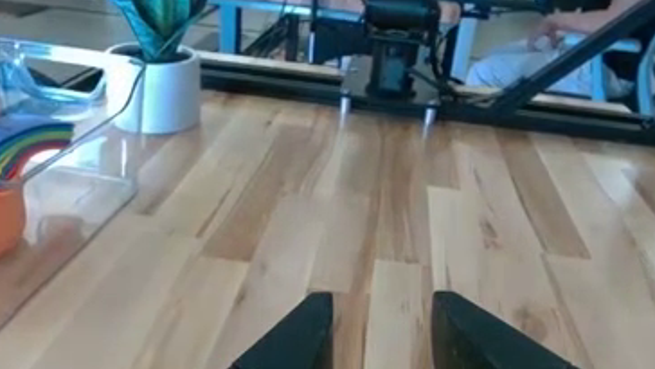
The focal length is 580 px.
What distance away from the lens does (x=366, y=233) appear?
0.47 m

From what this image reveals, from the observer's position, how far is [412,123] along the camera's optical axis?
72.7 cm

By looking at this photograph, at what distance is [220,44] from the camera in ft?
6.17

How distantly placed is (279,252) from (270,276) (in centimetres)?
3.3

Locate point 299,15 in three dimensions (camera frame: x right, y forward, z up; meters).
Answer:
(-0.082, 1.772, 0.502)

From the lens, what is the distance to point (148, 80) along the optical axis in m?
0.60

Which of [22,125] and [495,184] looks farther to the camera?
[495,184]

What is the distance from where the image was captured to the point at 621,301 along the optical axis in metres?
0.42

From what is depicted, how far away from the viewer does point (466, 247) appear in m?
0.47

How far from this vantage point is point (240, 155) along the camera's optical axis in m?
0.59

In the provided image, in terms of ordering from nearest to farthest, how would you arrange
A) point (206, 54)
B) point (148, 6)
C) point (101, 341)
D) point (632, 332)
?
1. point (101, 341)
2. point (632, 332)
3. point (148, 6)
4. point (206, 54)

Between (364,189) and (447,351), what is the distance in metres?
0.46

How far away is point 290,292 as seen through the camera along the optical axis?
0.39 meters

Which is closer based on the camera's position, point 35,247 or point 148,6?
point 35,247

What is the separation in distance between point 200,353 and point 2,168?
0.18 meters

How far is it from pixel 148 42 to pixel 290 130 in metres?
0.17

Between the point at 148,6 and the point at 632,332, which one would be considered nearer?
the point at 632,332

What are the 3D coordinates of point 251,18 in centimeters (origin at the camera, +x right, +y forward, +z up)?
(-28.9, 225.0, 62.4)

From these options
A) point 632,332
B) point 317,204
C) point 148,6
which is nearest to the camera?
point 632,332

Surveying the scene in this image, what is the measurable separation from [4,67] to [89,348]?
0.32m

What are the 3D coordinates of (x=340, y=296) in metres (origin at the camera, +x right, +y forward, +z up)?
(0.009, 0.393, -0.076)

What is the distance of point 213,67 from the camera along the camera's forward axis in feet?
2.63

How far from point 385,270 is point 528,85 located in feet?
1.36
